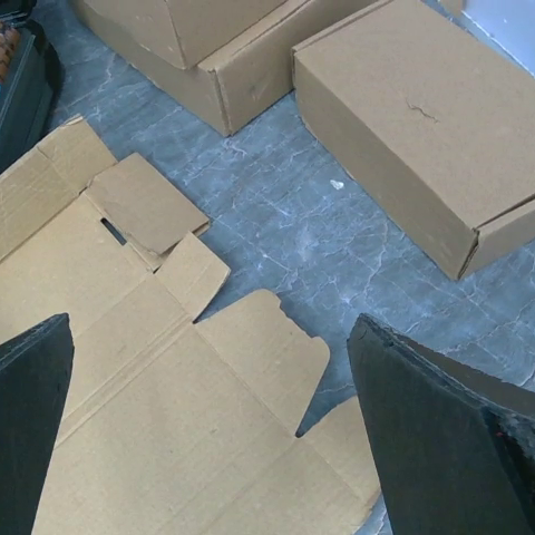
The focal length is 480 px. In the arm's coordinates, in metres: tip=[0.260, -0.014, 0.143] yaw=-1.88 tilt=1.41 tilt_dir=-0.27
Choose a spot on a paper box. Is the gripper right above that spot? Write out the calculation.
Paper box: pixel (180, 28)
Going straight down, the gripper lands at: (270, 418)
Error right in the picture ~ -0.031 m
Error up in the picture ~ 0.221 m
Picture right, in the arm's axes = (cos(yaw), sin(yaw)) = (cos(-1.88), sin(-1.88)) = (-0.304, -0.953)
Picture up, in the arm's axes = (-sin(yaw), cos(yaw)) = (0.953, -0.304)
Move = error right * picture right + error up * picture up = -0.031 * (-0.304, -0.953) + 0.221 * (0.953, -0.304) = (0.220, -0.038) m
Target = tip + move = (0.260, -0.014) + (0.220, -0.038) = (0.480, -0.052) m
Distance to move = sqrt(0.220**2 + (-0.038)**2) = 0.223 m
Lined up (within 0.02 m)? 0.223 >= 0.02, so no
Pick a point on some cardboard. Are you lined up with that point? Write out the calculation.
Cardboard: pixel (235, 84)
Going straight down, the gripper lands at: (270, 418)
Error right in the picture ~ -0.005 m
Error up in the picture ~ 0.218 m
Picture right, in the arm's axes = (cos(yaw), sin(yaw)) = (cos(-1.88), sin(-1.88)) = (-0.304, -0.953)
Picture up, in the arm's axes = (-sin(yaw), cos(yaw)) = (0.953, -0.304)
Move = error right * picture right + error up * picture up = -0.005 * (-0.304, -0.953) + 0.218 * (0.953, -0.304) = (0.209, -0.062) m
Target = tip + move = (0.260, -0.014) + (0.209, -0.062) = (0.469, -0.076) m
Distance to move = sqrt(0.209**2 + (-0.062)**2) = 0.218 m
Lined up (within 0.02 m)? 0.218 >= 0.02, so no
